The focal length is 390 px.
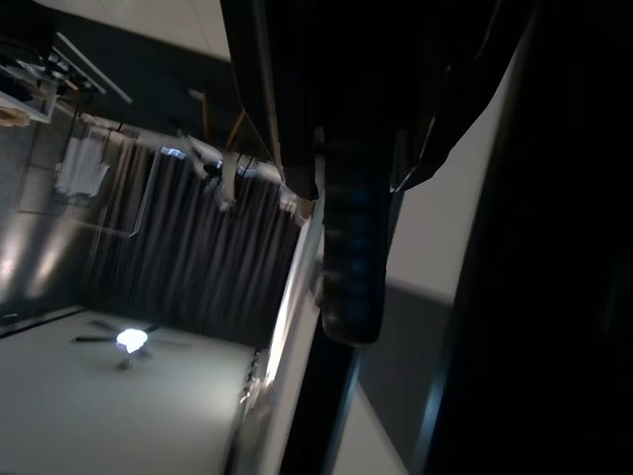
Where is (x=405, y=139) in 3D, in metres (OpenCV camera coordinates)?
(0.019, -0.023, 0.086)

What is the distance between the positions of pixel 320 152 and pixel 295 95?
1.7 cm

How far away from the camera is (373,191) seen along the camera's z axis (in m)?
0.081

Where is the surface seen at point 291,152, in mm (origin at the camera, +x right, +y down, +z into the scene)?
(-6, -19, 82)

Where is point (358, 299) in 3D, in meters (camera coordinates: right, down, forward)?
(0.009, 0.013, 0.090)

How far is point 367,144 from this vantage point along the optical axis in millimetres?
77

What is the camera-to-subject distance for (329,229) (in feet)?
0.294

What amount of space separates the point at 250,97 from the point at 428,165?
0.044m

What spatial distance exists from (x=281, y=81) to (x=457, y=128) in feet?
0.127

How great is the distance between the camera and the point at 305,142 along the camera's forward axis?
3.11 inches

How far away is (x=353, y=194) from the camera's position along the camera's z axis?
8.1 centimetres

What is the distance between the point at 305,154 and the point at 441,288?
0.480 m

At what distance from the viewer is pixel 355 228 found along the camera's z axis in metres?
0.084

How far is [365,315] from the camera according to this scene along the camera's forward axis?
92 millimetres

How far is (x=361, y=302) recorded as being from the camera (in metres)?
0.090

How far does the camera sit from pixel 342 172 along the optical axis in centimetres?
8.0

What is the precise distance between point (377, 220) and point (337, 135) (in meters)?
0.020
